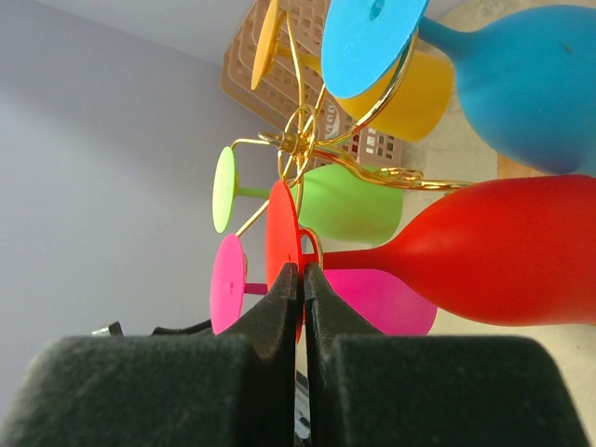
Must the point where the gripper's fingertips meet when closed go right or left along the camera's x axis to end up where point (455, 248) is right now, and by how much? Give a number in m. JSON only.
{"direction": "right", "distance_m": 0.069}

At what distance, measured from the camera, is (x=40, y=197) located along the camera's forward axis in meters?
0.72

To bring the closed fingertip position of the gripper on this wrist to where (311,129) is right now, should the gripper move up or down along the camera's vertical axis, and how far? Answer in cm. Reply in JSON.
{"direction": "up", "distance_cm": 8.1}

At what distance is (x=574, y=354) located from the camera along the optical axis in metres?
0.36

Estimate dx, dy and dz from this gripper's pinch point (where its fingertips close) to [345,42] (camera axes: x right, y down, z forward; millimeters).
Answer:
(19, -97, 9)

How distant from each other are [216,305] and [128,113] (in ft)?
2.23

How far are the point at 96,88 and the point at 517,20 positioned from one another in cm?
82.4

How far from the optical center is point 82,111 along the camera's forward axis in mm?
752

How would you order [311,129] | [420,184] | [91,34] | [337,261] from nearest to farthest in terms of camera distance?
[337,261], [311,129], [420,184], [91,34]

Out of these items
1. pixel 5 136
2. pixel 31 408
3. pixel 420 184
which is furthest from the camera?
pixel 5 136

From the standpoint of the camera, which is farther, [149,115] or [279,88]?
[149,115]

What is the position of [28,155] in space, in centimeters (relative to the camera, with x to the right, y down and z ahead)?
(-54.4, -14.3, 71.2)

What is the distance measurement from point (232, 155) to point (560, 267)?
23.6cm

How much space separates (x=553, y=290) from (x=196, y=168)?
805 mm

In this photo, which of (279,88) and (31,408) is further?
(279,88)

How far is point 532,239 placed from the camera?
0.15 metres

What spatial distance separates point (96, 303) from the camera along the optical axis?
0.77m

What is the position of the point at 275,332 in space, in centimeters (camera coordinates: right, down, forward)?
(-0.6, 2.2, 7.8)

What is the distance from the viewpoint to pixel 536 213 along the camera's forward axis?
0.520 feet

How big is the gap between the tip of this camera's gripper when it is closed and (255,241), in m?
0.78

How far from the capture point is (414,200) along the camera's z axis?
1.960 ft

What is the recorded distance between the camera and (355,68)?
14.8 centimetres

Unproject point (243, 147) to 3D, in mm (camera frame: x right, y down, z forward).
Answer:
(-150, -200, 904)

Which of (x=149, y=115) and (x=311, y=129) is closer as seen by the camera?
(x=311, y=129)

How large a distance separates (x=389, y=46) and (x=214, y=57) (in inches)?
32.33

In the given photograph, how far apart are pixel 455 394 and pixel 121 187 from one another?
0.86 meters

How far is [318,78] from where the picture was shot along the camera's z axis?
2.163ft
